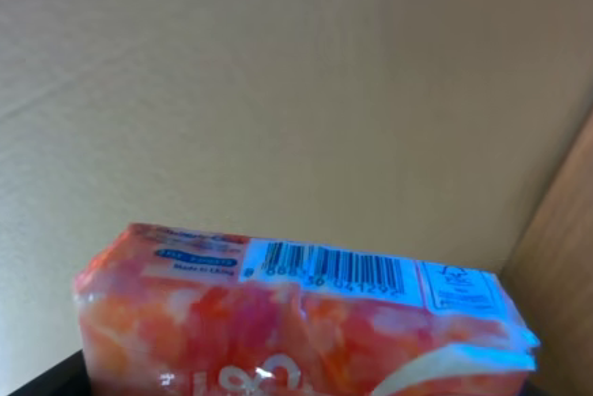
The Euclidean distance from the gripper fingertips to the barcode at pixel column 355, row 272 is 3.4 cm.
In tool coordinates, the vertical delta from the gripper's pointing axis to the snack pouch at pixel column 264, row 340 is 2.5 cm up.
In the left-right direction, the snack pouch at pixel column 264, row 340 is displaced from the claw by 0.2 cm to the left.
